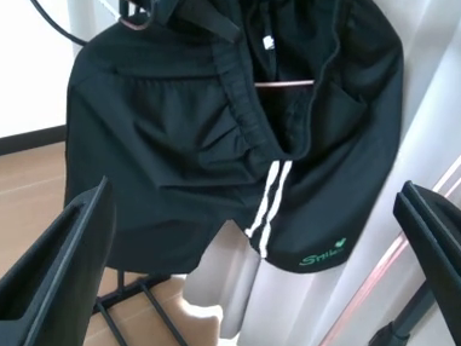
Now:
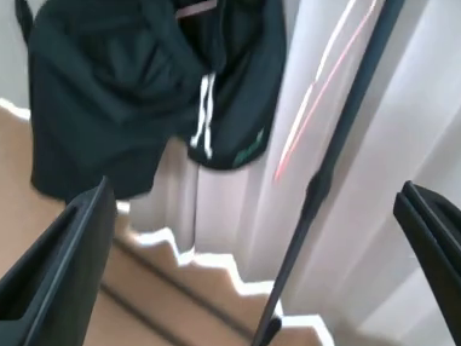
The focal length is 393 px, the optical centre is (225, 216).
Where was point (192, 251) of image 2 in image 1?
[235, 340]
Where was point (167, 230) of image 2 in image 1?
[219, 308]
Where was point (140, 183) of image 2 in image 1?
[181, 261]
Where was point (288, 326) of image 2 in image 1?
out of view
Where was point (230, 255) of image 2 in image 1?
out of view
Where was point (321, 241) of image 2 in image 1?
out of view
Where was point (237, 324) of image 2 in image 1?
out of view
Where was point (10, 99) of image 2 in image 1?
hidden
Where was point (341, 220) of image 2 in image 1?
out of view
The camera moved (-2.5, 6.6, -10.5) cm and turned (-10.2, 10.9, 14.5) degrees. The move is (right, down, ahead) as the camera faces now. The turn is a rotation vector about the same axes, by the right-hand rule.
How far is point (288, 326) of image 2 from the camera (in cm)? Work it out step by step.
Same point in image 1: out of view, so can't triangulate
Depth by eye ≈ 135.2 cm
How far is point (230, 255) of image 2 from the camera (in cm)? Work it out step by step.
Same point in image 1: out of view, so can't triangulate
Depth by eye ≈ 143.6 cm
